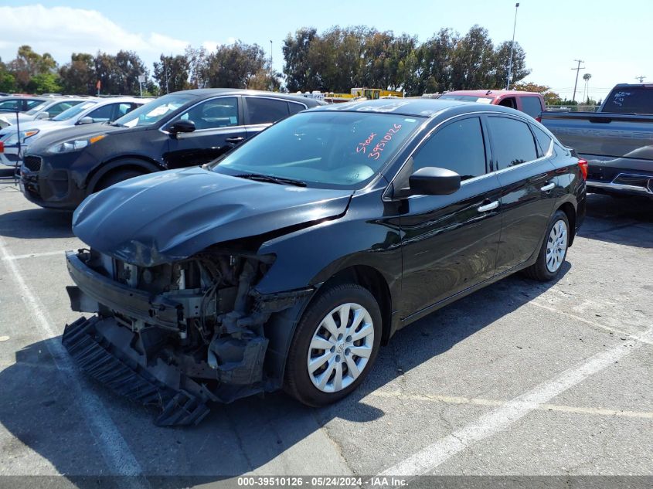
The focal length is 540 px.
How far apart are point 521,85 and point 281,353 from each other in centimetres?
5439

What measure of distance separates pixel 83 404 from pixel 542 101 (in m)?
12.1

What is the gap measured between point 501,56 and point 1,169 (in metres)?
44.7

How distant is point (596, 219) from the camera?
893cm

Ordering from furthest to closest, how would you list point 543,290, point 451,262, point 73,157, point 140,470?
point 73,157 > point 543,290 > point 451,262 > point 140,470

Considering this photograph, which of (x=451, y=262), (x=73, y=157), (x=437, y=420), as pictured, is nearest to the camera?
(x=437, y=420)

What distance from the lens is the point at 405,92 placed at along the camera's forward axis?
51.2 metres

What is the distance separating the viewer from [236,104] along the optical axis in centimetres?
787

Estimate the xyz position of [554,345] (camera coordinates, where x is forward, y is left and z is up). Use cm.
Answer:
(423, -178, -79)

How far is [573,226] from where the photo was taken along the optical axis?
5.82 m

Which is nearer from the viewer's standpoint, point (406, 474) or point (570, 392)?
point (406, 474)

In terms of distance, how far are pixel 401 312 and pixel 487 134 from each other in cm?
178

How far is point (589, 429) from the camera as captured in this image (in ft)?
10.3

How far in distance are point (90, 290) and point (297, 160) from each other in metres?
1.65

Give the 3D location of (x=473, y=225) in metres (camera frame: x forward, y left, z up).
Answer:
(4.09, -1.11, 0.15)

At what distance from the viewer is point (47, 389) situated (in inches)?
132

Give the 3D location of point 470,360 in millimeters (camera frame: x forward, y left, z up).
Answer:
(3951, -1044, -842)

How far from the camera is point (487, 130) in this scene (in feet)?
14.6

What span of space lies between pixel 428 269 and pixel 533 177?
1.77 metres

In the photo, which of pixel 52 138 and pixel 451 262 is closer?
pixel 451 262

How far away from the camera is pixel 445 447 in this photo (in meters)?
2.94

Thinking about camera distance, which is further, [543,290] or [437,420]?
[543,290]

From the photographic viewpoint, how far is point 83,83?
64.2 m
